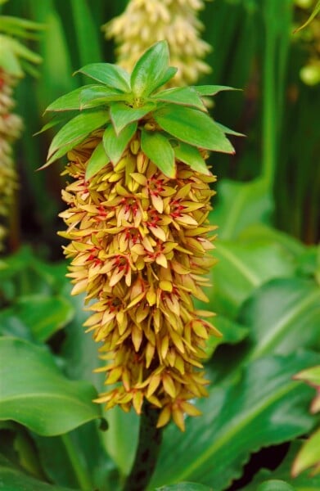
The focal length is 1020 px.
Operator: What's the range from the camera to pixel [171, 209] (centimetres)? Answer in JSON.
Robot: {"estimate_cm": 51}
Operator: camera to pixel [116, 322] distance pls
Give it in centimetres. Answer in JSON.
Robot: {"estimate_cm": 55}
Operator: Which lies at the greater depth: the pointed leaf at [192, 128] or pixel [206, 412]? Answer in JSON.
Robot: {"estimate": "pixel [206, 412]"}
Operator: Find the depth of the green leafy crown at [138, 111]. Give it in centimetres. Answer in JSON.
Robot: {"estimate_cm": 48}
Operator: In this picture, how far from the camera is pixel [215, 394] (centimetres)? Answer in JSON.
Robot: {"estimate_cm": 71}
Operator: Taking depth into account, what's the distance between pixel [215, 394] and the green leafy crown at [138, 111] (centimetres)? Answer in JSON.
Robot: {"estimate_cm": 29}
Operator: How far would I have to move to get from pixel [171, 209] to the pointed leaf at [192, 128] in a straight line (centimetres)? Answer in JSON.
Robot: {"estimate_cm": 4}
